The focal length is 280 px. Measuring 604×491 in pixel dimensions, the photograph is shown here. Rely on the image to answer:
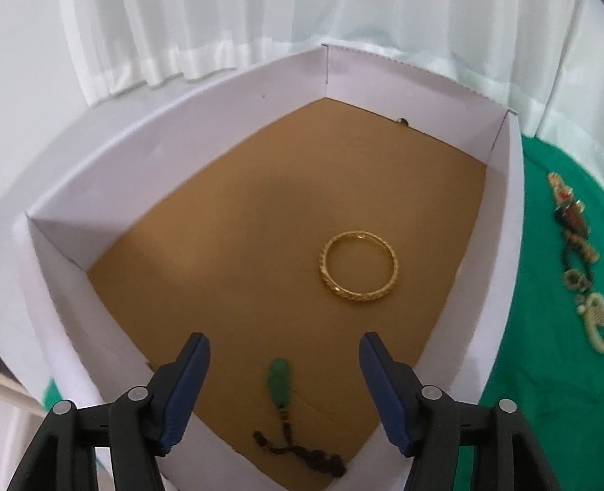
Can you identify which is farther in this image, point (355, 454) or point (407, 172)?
point (407, 172)

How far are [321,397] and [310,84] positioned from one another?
0.374 meters

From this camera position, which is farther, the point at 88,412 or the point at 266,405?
the point at 266,405

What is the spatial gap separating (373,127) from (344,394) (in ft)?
1.046

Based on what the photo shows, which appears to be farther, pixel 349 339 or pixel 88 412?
pixel 349 339

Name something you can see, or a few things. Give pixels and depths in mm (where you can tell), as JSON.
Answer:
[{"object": "gold bangle", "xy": [358, 266]}, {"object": "dark beaded cord", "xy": [303, 453]}, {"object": "green pendant", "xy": [278, 378], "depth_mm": 158}, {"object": "white cardboard box", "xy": [203, 156], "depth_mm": 269}]

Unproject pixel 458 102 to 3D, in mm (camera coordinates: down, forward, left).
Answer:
(-181, 273, -199)

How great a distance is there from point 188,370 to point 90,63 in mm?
852

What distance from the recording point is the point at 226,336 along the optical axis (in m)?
0.175

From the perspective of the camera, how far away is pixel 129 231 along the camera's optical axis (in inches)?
9.00

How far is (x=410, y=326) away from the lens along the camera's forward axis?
0.180 meters

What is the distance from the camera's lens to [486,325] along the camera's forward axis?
0.321ft

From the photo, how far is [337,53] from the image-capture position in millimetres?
327

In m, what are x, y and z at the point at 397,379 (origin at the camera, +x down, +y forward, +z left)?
(0.041, 0.076, -0.031)

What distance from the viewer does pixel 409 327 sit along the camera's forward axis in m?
0.180

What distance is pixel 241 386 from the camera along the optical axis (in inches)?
6.11

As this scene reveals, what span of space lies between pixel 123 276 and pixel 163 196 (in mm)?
90

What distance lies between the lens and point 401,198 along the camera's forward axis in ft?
0.845
